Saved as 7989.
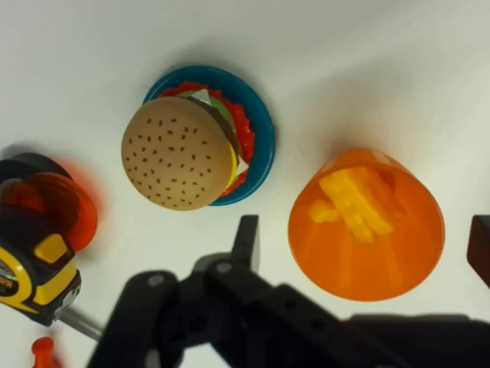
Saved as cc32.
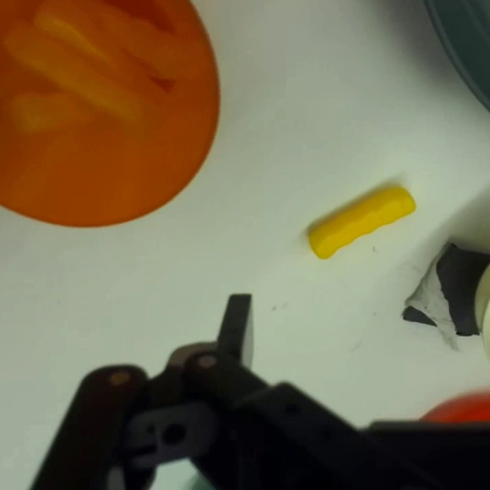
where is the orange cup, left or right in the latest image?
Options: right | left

left

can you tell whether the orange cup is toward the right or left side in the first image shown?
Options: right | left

right

